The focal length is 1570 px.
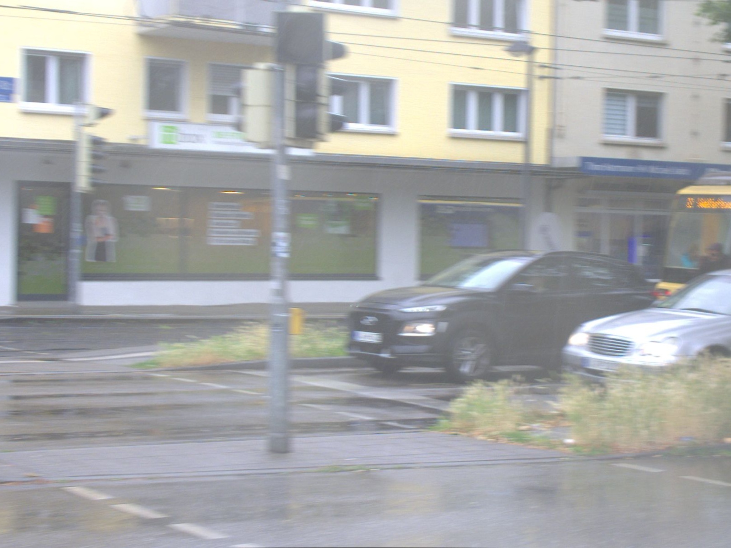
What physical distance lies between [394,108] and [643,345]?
73.4ft

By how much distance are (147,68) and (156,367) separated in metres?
16.4

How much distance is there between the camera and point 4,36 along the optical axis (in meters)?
32.1

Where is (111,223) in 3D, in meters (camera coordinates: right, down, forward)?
(-5.46, -1.09, 33.58)

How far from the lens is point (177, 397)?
1572 centimetres

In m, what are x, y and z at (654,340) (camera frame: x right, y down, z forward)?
(2.89, 0.66, 15.72)

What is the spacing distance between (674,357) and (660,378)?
4.94ft

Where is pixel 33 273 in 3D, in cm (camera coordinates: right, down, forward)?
(-693, 0, 3254)

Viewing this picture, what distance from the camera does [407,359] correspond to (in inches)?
696

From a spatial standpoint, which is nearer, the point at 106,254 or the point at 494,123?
the point at 106,254

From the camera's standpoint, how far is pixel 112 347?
22.0m

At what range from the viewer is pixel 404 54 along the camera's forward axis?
37440 millimetres

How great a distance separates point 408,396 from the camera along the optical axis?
16415 millimetres

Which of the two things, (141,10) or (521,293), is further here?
(141,10)

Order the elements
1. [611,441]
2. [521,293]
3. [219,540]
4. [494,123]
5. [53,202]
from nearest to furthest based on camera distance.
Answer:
[219,540], [611,441], [521,293], [53,202], [494,123]

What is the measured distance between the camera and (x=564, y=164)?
4023 centimetres

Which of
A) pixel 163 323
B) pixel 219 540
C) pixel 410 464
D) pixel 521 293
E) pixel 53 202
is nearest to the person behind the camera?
pixel 219 540

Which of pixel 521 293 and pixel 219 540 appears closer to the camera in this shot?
pixel 219 540

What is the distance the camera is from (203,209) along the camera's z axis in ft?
132

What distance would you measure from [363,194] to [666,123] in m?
8.39

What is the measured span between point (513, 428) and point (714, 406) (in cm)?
165

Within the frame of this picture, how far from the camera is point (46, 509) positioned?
9.17 metres

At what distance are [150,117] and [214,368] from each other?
53.0 ft
